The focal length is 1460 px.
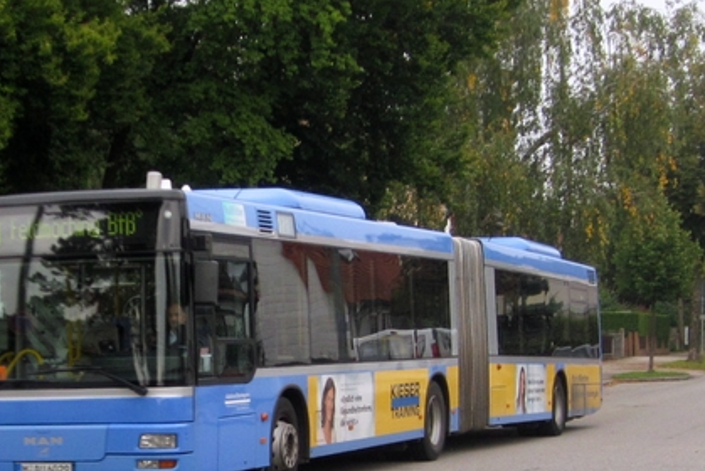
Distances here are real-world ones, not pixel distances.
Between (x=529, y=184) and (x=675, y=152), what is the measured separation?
55.9ft

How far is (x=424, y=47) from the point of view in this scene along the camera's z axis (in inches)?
1126

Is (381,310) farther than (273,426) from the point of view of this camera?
Yes

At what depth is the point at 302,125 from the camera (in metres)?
29.5

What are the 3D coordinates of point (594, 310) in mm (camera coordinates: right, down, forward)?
(4332, 1335, 26780)

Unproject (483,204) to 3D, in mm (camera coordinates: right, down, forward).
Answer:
(3536, -849, 39993)

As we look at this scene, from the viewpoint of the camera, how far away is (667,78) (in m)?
45.3

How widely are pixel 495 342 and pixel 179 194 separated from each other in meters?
9.00

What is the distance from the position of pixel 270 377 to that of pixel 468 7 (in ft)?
52.2

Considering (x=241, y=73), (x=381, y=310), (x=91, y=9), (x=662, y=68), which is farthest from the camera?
(x=662, y=68)

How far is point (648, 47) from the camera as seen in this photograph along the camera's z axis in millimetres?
46833

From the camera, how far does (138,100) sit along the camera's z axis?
25.3m

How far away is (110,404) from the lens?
41.1 feet

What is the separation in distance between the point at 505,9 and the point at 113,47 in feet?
33.2

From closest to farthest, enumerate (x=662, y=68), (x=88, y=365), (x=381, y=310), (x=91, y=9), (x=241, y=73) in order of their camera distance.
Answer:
(x=88, y=365), (x=381, y=310), (x=91, y=9), (x=241, y=73), (x=662, y=68)

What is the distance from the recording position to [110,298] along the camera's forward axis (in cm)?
1263

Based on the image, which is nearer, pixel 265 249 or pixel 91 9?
pixel 265 249

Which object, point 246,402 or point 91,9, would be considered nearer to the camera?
point 246,402

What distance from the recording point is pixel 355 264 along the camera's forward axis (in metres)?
16.6

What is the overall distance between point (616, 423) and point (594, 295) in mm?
2285

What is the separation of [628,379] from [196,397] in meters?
36.9

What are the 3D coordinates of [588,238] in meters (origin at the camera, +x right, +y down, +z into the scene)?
(6.49, 0.06, 41.17)

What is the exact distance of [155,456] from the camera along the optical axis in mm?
12477
